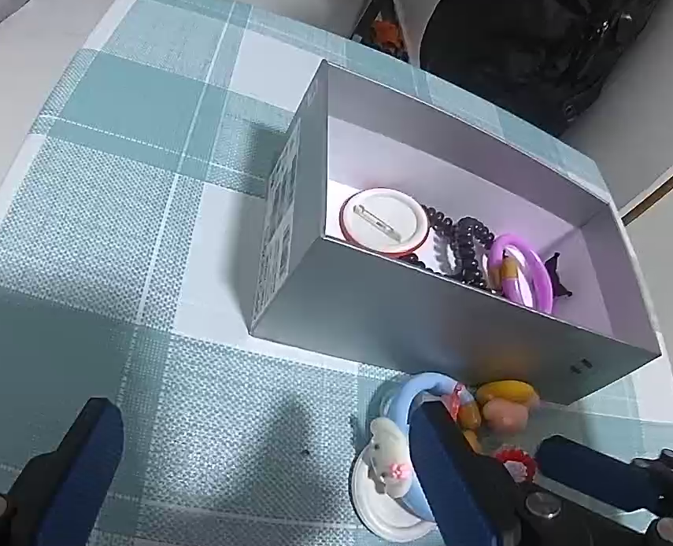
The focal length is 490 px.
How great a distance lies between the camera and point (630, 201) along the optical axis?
1.562ft

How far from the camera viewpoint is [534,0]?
1.482 ft

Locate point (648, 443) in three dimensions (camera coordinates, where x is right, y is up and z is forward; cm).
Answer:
(21.1, -10.7, 25.8)

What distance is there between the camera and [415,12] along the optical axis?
3.762 ft

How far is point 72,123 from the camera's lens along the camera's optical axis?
0.18m

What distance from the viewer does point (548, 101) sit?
0.51 m

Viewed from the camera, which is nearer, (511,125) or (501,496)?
(501,496)

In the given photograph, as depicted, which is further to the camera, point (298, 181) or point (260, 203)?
point (260, 203)

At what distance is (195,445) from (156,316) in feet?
0.16

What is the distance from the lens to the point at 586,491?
0.17 m

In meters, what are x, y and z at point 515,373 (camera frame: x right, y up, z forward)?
(0.079, -0.043, 0.200)

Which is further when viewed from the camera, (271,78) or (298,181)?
(271,78)

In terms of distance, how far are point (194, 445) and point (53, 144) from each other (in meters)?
0.14

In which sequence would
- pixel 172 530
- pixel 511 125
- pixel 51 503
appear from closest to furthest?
1. pixel 51 503
2. pixel 172 530
3. pixel 511 125

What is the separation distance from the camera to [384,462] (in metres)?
0.16

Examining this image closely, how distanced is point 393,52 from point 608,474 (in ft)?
3.68

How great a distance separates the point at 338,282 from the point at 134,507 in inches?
3.66

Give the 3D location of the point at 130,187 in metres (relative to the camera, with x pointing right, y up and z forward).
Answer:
(-0.083, 0.036, 0.183)

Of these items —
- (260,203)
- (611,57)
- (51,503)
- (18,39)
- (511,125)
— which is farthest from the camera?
(18,39)

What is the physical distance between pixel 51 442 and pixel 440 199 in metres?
0.21

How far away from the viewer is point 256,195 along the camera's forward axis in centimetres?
21.3

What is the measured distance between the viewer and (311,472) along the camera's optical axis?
0.16 meters

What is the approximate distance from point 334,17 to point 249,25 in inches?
44.43
